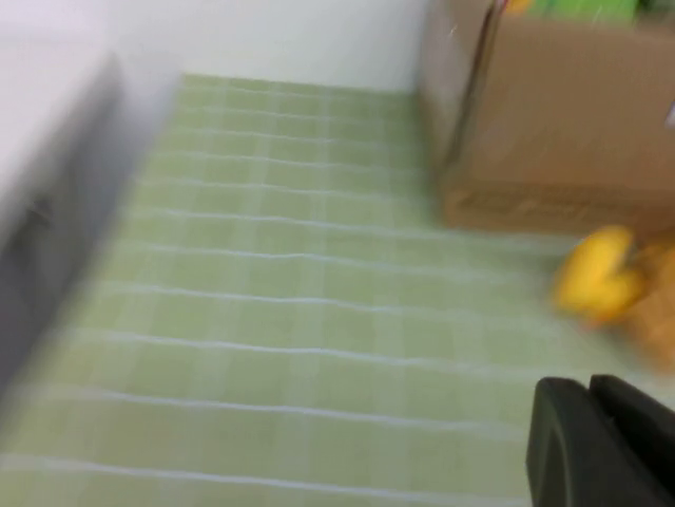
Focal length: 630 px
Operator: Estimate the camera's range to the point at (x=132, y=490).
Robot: 10.8 inches.
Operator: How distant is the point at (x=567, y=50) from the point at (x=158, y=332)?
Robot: 10.9 inches.
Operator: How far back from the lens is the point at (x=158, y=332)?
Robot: 13.6 inches.
